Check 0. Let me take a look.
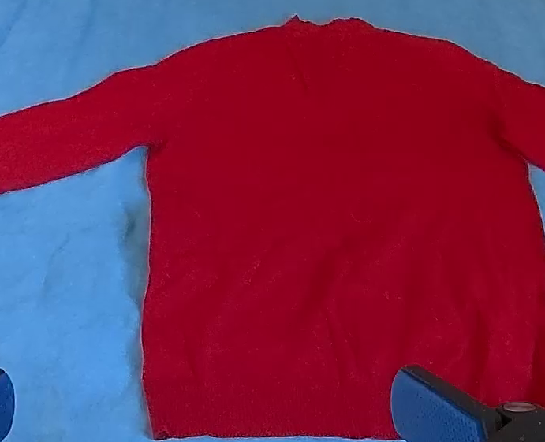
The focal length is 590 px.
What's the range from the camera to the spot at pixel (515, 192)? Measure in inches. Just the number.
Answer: 25.7
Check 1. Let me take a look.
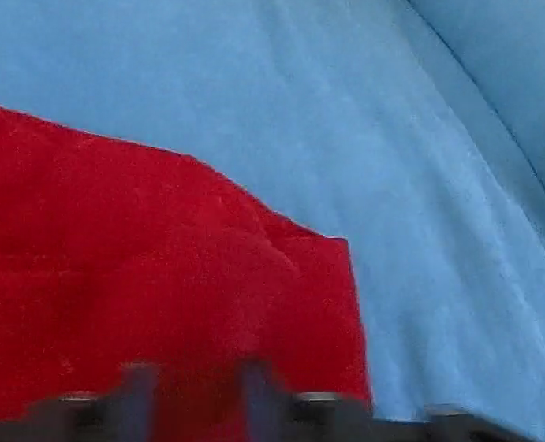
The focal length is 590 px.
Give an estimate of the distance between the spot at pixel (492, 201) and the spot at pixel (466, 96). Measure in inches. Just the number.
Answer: 4.9
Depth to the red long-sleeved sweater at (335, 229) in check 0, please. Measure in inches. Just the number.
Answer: 23.9
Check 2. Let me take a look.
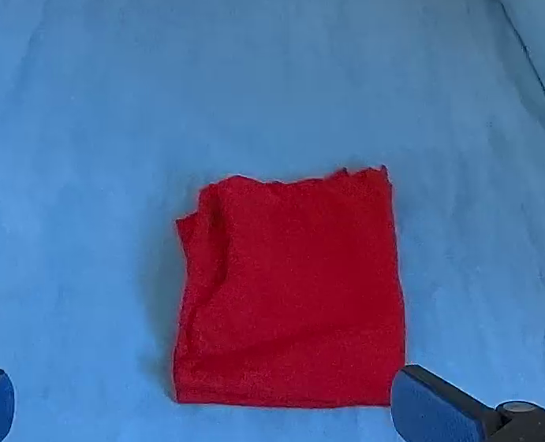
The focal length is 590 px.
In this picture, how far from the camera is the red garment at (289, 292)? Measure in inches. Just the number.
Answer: 22.8
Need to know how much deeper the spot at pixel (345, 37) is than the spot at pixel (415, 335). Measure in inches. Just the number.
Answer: 11.5
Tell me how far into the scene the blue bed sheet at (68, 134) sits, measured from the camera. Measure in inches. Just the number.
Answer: 28.1
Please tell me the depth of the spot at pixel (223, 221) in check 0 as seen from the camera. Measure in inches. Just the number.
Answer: 24.2
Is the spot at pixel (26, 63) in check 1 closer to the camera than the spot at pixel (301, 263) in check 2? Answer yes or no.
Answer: Yes.
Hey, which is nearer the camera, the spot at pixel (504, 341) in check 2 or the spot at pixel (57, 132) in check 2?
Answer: spot at pixel (504, 341) in check 2
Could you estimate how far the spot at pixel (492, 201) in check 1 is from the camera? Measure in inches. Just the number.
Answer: 14.8
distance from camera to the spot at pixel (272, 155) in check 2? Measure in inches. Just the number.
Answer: 28.8
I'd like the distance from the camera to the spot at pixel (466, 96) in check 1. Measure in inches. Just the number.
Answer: 18.2
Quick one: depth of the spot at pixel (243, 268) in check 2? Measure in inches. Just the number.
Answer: 23.0
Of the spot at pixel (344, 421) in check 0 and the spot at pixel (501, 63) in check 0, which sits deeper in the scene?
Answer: spot at pixel (501, 63) in check 0
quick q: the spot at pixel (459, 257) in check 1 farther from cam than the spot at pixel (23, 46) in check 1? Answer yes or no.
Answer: Yes.
